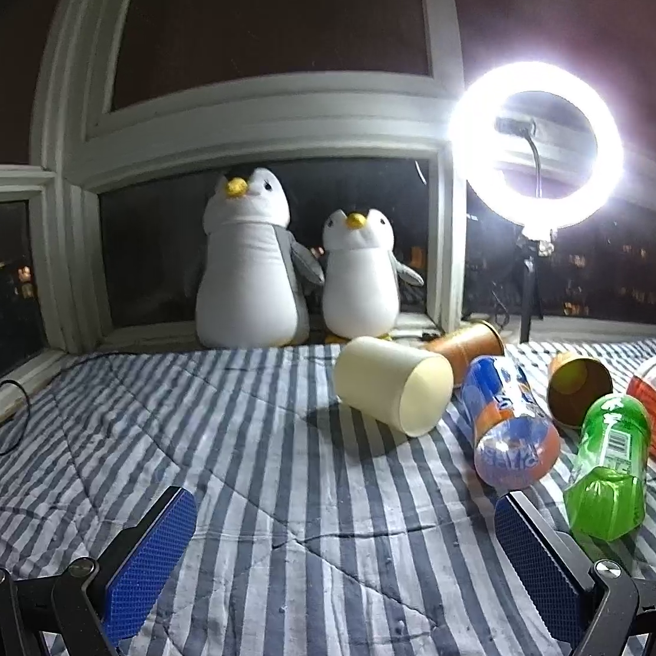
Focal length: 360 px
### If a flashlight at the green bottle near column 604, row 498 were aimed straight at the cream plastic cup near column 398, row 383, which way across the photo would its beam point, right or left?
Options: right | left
left

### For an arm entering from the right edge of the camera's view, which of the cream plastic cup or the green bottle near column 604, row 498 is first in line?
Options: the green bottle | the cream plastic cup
the green bottle

